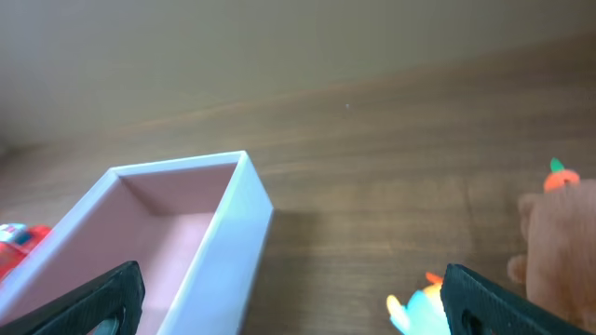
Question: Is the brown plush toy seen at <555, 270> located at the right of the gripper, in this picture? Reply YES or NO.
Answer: YES.

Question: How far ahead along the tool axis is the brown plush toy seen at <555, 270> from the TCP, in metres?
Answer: 0.068 metres forward.

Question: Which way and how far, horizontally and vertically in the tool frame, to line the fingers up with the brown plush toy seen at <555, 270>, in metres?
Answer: 0.157 metres right / 0.061 metres down.

